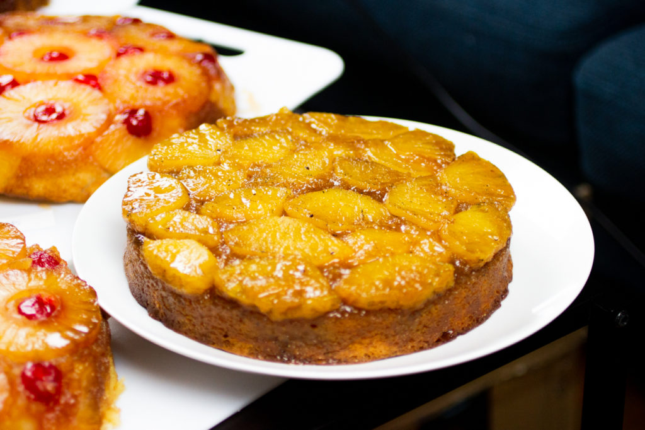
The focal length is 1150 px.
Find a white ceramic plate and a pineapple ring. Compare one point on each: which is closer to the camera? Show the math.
White ceramic plate: pixel (518, 316), depth ≈ 61.8 cm
Pineapple ring: pixel (150, 95), depth ≈ 84.1 cm
Comparison: 61.8 < 84.1
Closer: white ceramic plate
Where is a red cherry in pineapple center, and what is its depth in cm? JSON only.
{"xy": [42, 381], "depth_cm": 55.2}
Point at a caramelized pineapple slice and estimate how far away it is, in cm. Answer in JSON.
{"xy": [286, 241], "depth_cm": 61.0}
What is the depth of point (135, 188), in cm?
66.6
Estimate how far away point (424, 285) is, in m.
0.59
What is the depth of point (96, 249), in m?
0.67
